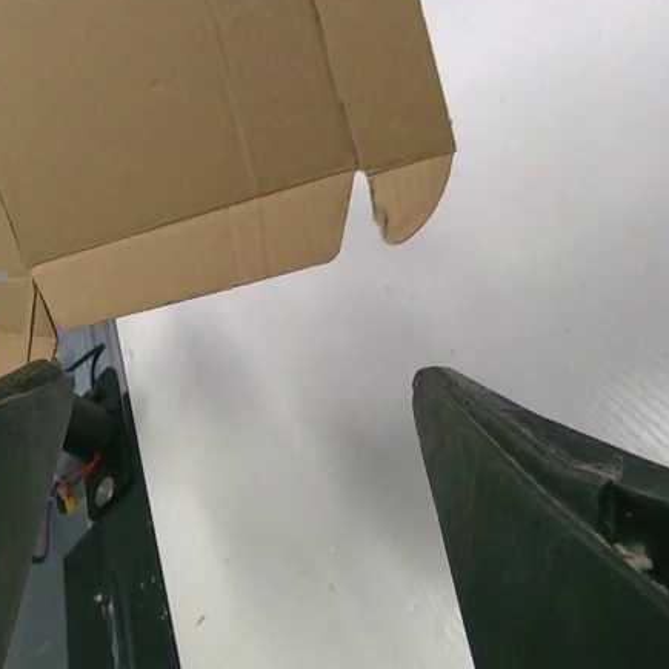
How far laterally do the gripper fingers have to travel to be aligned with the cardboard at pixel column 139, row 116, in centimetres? left 3.5
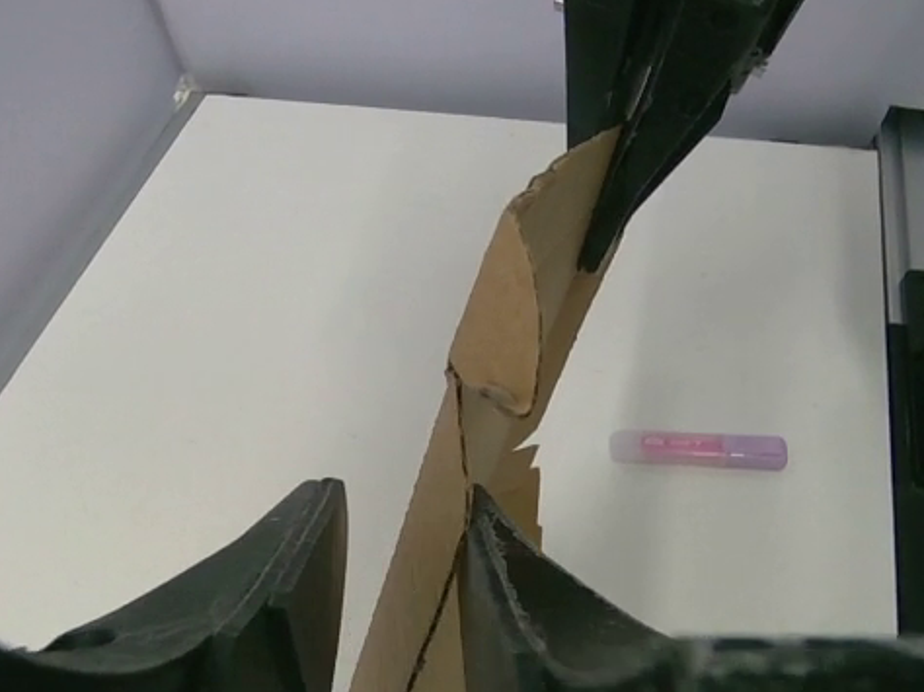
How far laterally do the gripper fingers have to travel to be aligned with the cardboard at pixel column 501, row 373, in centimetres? right 1.9
